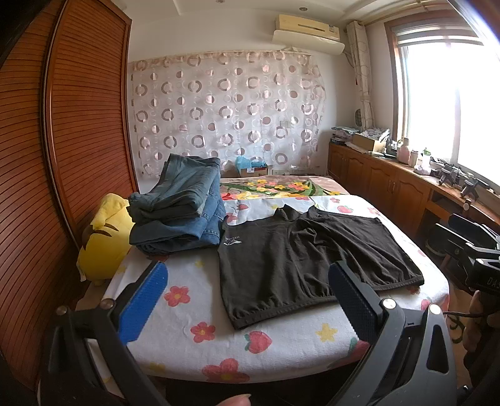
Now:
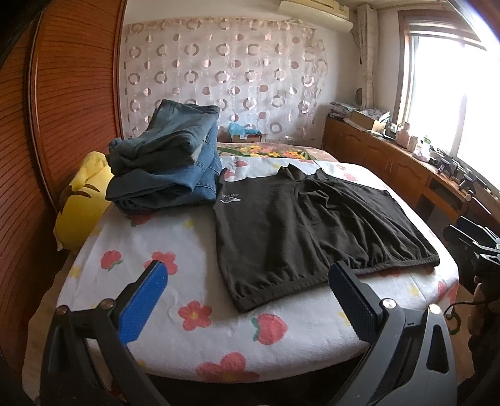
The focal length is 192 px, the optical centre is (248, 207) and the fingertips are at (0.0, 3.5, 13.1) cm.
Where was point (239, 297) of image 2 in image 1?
[235, 319]
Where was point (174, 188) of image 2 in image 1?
[185, 236]
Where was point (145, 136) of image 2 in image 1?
[158, 191]
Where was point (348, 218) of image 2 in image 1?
[333, 251]
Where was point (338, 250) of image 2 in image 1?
[320, 281]
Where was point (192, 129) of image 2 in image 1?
[196, 187]
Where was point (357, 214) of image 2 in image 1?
[342, 247]
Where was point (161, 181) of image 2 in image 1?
[174, 231]
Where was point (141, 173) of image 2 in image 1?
[158, 224]
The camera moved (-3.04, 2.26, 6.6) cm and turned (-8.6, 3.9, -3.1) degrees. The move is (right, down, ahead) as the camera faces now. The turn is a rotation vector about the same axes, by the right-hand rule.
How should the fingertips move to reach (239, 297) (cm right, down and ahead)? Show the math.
In image 1: (235, 319)
Lens distortion: too large to triangulate
Depth ≈ 17.0 cm
Right of the camera ≈ -0.9 cm
Down from the camera ≈ 8.6 cm
From the fingertips = (right, down, depth) - fingertips = (-0.9, 8.6, 17.0) - (0.0, 3.5, 13.1) = (-0.9, 5.1, 3.9) cm
Would closing now pinch that exact spot? no
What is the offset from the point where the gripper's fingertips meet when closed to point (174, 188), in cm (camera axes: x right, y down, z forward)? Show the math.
In image 1: (185, 236)
Lens distortion: too large to triangulate
Depth ≈ 25.6 cm
Right of the camera ≈ -10.4 cm
Down from the camera ≈ -2.7 cm
From the fingertips = (right, down, depth) - fingertips = (-10.4, -2.7, 25.6) - (0.0, 3.5, 13.1) = (-10.4, -6.2, 12.5) cm
Would closing now pinch that exact spot? no
